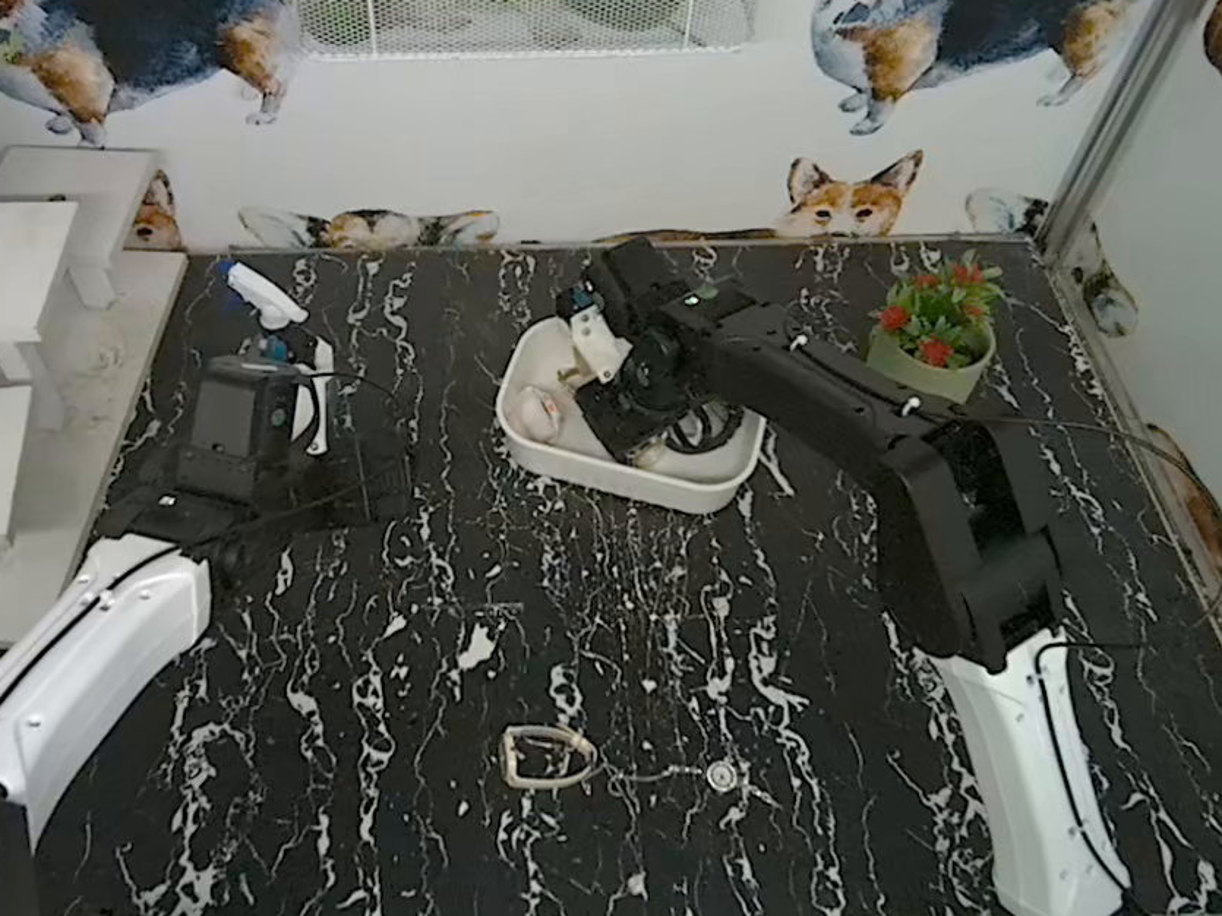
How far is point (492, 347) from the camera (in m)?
1.155
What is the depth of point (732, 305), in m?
0.774
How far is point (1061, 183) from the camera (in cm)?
122.6
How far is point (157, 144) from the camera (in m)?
1.154
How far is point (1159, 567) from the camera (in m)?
0.992
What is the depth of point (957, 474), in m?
0.647
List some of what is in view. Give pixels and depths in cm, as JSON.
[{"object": "green pot red flowers", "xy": [932, 334], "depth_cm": 100.9}, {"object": "clear blue spray bottle", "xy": [245, 286], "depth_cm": 96.9}]
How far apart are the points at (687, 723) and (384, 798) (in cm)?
25.2
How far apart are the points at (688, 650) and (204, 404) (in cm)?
48.9
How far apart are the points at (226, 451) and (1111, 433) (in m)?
0.878
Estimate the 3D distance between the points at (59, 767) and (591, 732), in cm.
50.0
